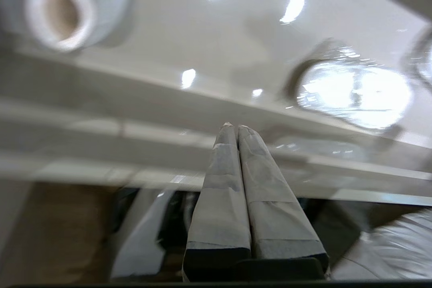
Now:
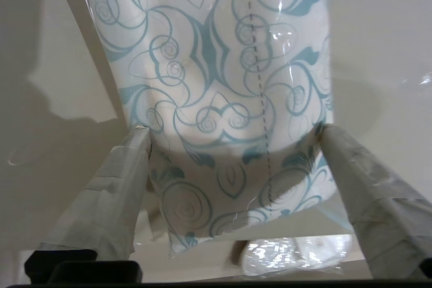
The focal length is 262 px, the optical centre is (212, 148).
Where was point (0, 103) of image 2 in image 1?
out of view
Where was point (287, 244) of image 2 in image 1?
[347, 77]
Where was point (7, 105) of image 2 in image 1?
out of view
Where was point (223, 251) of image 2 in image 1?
[277, 79]
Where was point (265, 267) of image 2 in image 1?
[318, 104]
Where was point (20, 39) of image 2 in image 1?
out of view
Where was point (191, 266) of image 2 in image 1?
[244, 88]
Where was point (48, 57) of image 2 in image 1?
out of view
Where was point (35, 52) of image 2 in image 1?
out of view
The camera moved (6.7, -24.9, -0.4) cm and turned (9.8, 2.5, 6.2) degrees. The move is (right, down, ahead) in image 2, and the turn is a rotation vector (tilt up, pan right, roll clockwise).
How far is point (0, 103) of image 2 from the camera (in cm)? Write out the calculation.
In image 1: out of view, so can't triangulate
Estimated depth ≈ 28.8 cm
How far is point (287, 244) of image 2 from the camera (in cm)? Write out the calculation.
In image 1: (347, 77)
Lens distortion: small
Without the rotation = (347, 77) rotated by (-9.8, -2.5, -6.2) degrees = (323, 112)
Parallax in y = 112 − 244 = -132 px
Pixels from centre = 112 − 148 = -36 px
Depth = (focal length × move down − pixels from centre × move ahead) ÷ parallax = (262 × (-24.9) − (-36) × (-0.4)) ÷ (-132) = (-6523.8 − 14.4) ÷ (-132) = -6538.2 ÷ (-132) = 49.5 cm
